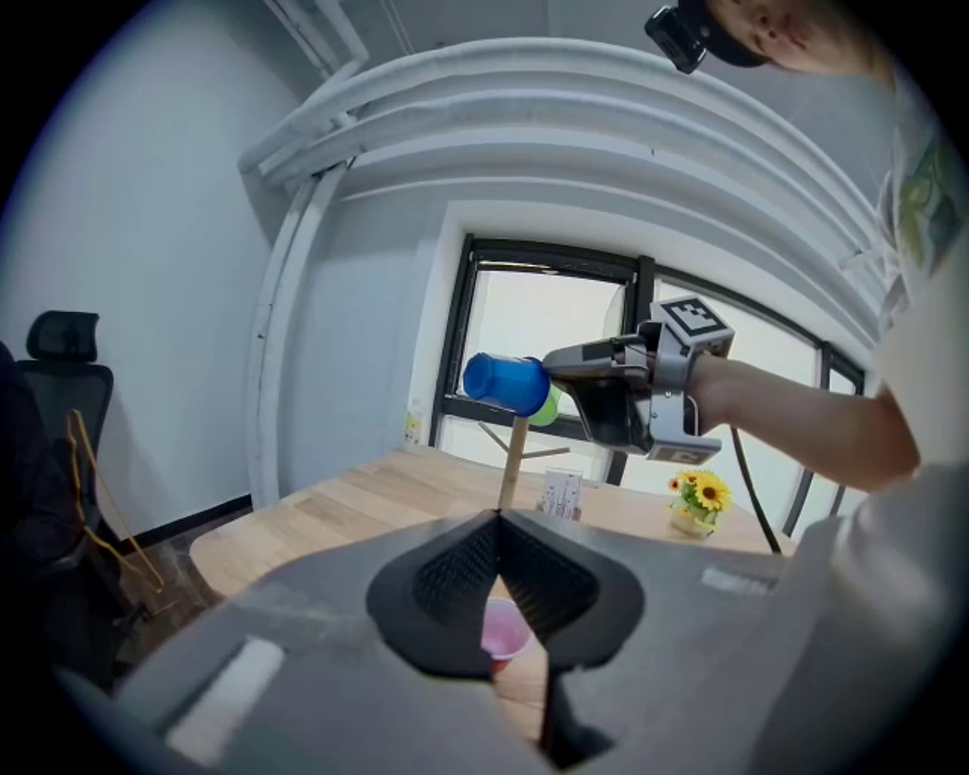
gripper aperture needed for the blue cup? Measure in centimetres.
5.2 cm
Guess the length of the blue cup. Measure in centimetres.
9.4 cm
